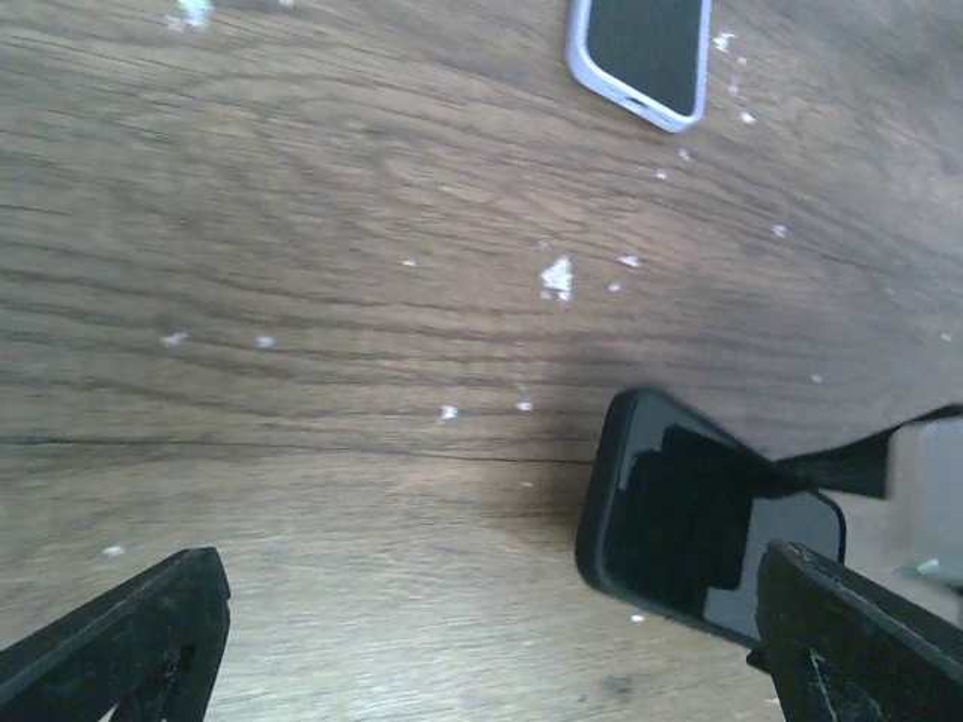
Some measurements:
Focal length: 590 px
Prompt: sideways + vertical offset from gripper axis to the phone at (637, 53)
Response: Right 2.8 in / up 3.5 in

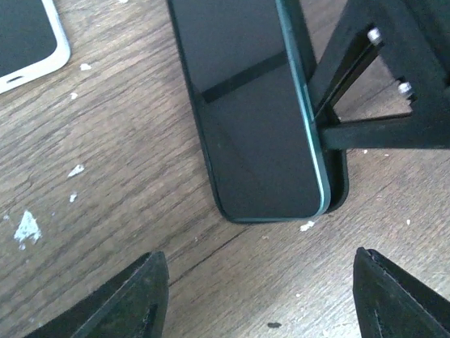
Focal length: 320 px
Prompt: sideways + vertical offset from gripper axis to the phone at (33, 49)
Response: Left 6.0 in / up 1.8 in

